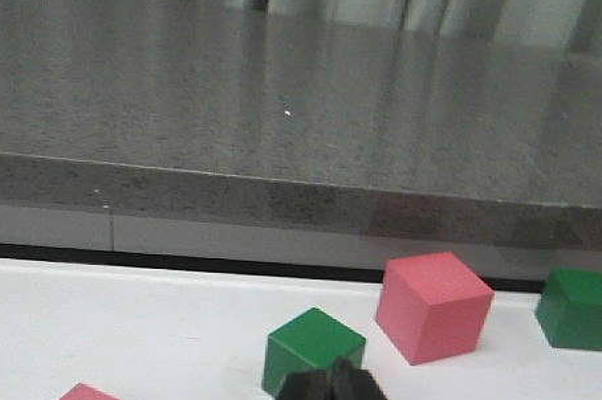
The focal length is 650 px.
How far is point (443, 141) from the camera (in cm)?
63.1
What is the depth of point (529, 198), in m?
0.543
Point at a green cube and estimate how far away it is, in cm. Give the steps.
Location: (313, 339)
Endpoints: (266, 361), (354, 331)
Span in pixels = sqrt((354 - 266)**2 + (361 - 331)**2) = 93 px
Real span ~ 6.1 cm
Distance from the camera = focal length * real span / span in pixels = 650 * 6.1 / 93 = 42.6 cm
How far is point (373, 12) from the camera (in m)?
1.041
